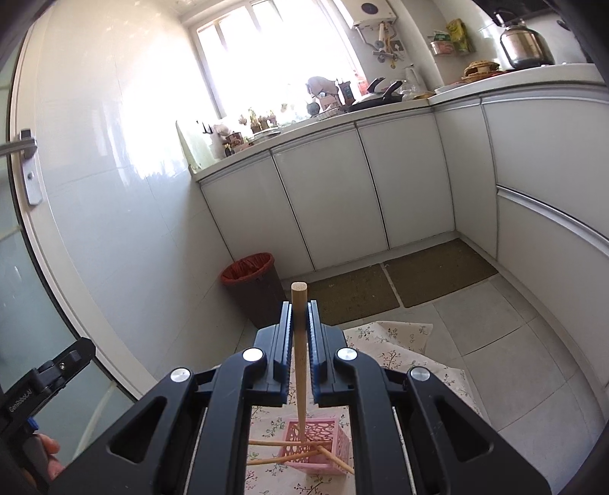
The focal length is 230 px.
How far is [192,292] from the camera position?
0.845 m

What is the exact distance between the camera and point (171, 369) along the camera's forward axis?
604 mm

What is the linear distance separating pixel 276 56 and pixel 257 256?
1488 mm

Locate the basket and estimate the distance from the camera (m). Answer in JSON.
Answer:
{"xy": [313, 446], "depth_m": 0.240}

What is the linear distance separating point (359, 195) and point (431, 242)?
0.489 metres

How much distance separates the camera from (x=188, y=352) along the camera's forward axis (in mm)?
712

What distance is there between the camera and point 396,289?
3.268 feet

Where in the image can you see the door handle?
(27,152)

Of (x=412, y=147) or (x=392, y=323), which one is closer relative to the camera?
(x=392, y=323)

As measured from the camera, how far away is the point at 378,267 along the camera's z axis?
47.22 inches

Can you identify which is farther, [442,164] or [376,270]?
[376,270]

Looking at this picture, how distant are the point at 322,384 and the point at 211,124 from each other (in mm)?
1711

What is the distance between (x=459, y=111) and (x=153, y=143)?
1.256m

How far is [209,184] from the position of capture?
3.530 ft

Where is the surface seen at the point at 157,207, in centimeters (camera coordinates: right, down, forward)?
(-53.8, -16.7, 75.5)

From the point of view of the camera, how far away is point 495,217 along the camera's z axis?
2.197ft

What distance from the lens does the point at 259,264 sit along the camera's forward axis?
1.159 metres

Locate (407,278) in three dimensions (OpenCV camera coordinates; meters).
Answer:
(0.510, 0.127, 1.034)
